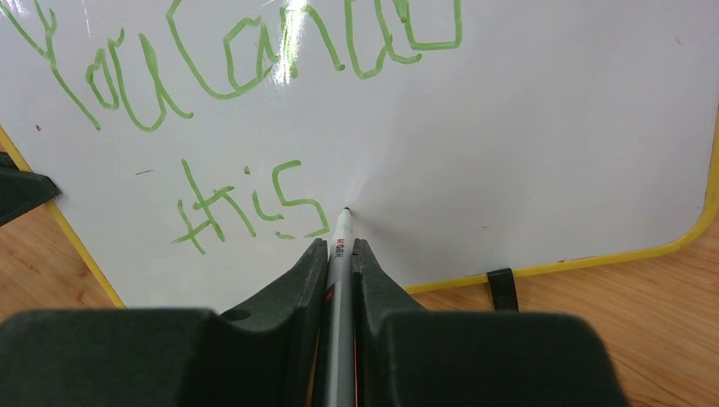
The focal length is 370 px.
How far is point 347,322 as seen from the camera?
97 mm

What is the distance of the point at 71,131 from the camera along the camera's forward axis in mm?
189

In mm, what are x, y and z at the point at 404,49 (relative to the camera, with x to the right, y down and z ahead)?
(21, -65, 157)

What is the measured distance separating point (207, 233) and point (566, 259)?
0.20m

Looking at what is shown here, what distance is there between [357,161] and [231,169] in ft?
0.22

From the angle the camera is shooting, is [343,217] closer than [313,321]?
No

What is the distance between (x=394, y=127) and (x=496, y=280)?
0.10m

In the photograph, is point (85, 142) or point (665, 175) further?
point (85, 142)

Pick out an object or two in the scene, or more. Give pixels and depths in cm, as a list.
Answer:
- marker [343,231]: 15.6 cm

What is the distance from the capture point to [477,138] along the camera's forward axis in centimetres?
17.0

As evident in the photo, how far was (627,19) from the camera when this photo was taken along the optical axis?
14.3cm

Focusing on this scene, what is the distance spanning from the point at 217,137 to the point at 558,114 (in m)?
0.16

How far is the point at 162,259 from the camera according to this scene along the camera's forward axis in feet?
0.72

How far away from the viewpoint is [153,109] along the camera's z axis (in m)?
0.18

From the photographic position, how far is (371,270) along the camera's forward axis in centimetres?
10.9

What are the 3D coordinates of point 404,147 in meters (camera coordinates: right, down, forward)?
(0.023, -0.026, 0.176)

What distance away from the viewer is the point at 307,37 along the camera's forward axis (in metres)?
0.16

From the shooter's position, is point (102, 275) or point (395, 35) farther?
point (102, 275)
